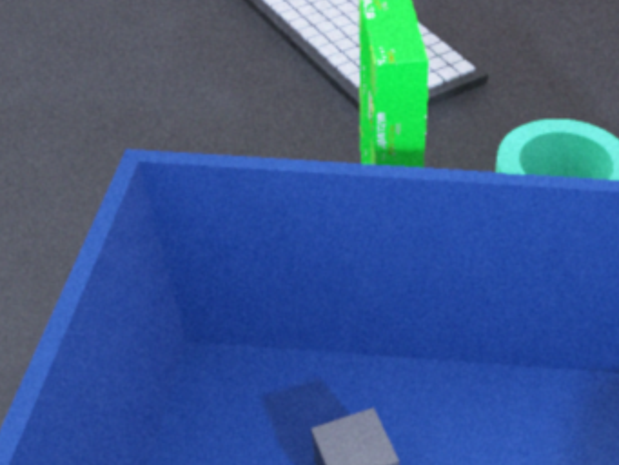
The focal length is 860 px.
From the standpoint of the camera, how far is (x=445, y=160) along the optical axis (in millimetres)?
768

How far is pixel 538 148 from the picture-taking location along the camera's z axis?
721 mm

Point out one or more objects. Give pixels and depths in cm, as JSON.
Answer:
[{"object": "block", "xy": [354, 462], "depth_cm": 50.5}, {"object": "box", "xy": [391, 79], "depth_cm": 56.3}]

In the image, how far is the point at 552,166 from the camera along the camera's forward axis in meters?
0.738

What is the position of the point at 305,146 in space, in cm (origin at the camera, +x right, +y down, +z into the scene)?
(-0.2, -7.7, 79.2)

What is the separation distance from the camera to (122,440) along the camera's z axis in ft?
1.679

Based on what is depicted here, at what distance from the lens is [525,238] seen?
0.513 metres

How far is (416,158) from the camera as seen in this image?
61.0cm

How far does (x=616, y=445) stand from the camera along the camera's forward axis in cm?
54.6

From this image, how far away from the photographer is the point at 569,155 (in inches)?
28.60
